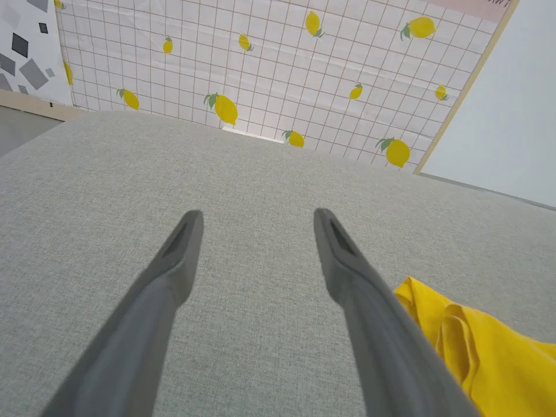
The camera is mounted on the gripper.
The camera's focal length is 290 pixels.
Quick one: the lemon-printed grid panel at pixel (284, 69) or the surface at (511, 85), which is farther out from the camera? surface at (511, 85)
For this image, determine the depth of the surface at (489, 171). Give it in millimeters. 1181
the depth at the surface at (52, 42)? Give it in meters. 0.799
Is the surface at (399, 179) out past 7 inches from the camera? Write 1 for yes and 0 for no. 1
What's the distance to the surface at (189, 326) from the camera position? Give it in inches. 7.6
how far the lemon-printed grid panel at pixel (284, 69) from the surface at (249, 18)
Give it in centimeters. 16.7
